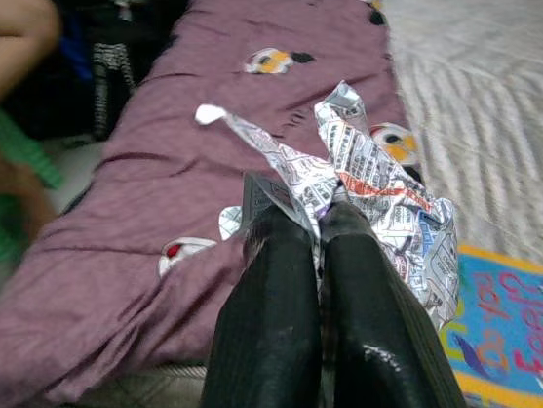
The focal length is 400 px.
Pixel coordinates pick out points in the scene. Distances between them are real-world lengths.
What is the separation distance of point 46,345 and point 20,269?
0.494ft

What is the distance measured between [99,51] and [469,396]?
3.891 ft

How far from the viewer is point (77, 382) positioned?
35.9 centimetres

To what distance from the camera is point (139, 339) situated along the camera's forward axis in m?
0.365

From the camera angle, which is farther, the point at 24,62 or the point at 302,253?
the point at 24,62

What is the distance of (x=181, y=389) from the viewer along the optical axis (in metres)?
0.385

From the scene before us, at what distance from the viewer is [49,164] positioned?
43.46 inches

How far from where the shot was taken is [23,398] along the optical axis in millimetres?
377

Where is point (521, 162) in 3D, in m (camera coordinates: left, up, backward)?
(-0.341, 0.056, -0.534)

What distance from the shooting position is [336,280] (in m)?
0.067

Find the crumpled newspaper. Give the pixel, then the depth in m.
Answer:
(365, 174), 0.118 m

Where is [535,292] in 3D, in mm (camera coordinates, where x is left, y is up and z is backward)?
(-266, -89, -396)

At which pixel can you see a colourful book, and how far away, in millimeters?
(517, 329), 366 millimeters

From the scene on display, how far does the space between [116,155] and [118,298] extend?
0.926ft

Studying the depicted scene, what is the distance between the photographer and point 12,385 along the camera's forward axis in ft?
1.234

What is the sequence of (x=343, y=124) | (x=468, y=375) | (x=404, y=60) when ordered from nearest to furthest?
(x=343, y=124) < (x=468, y=375) < (x=404, y=60)

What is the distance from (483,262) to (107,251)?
419 mm

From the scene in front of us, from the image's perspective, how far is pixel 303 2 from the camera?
91.2 centimetres

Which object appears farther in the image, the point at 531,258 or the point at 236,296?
the point at 531,258
